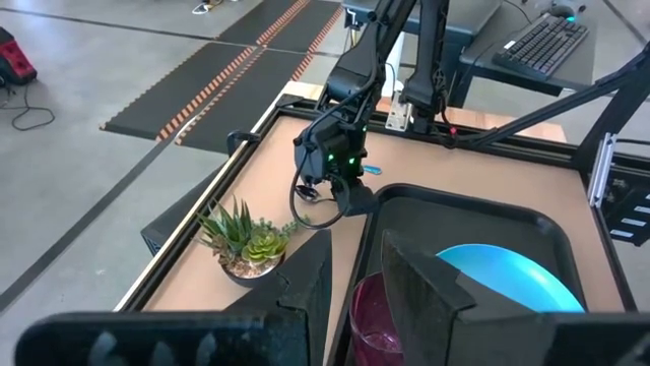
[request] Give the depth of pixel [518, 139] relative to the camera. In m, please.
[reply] Roughly 0.902 m
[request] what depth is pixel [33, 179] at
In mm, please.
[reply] Roughly 2091 mm
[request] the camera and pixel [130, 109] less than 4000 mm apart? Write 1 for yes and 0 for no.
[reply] 1
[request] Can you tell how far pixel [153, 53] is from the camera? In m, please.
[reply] Roughly 3.412 m
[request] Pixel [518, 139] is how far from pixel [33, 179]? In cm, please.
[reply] Roughly 270.0 cm
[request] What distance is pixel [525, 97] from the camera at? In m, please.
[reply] Roughly 2.779 m
